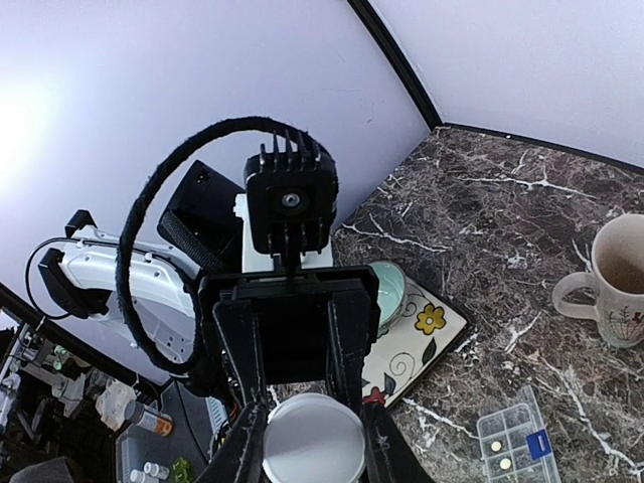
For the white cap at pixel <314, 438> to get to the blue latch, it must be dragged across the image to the right.
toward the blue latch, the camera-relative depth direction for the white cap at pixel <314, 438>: farther
